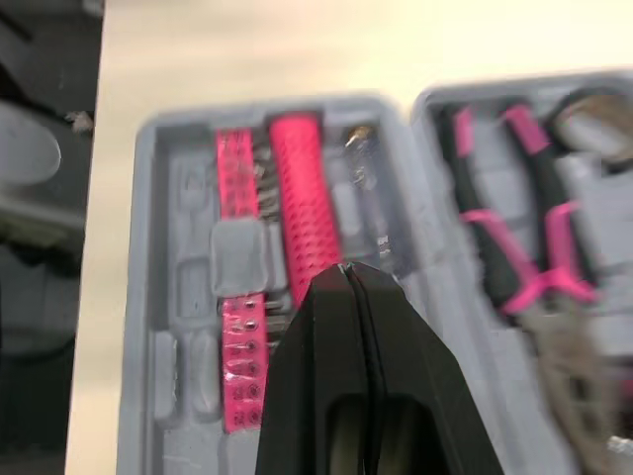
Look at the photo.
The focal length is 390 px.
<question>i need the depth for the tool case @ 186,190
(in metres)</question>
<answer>0.180 metres</answer>
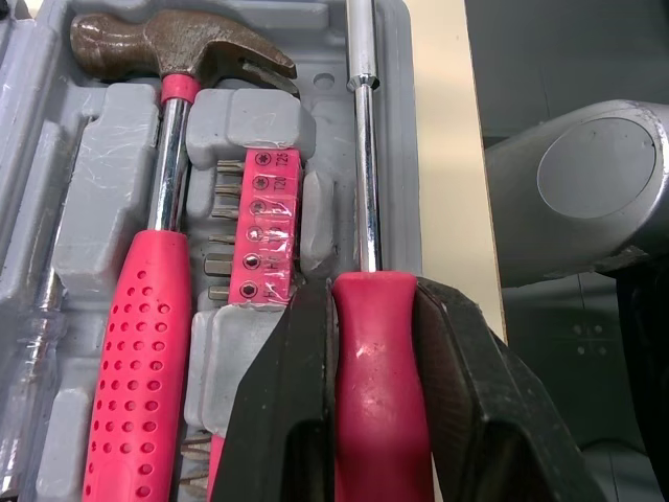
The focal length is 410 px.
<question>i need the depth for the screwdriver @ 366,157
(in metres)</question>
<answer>0.111 metres</answer>
